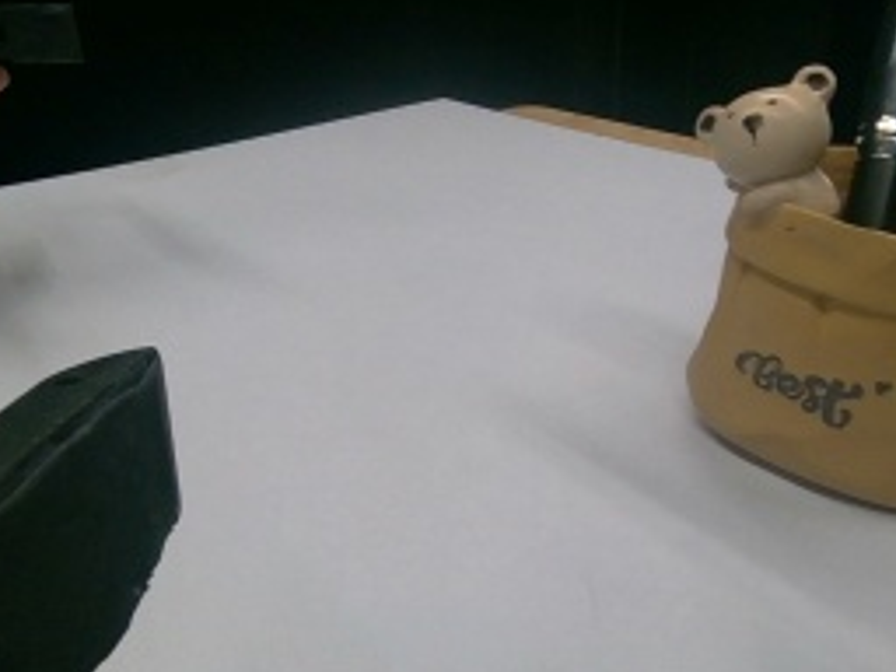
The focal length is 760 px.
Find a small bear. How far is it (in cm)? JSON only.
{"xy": [768, 134], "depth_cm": 18.1}
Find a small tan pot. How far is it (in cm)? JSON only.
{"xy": [848, 299], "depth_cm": 17.8}
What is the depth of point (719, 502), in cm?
20.8
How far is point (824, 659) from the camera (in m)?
0.162
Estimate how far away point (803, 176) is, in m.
0.186
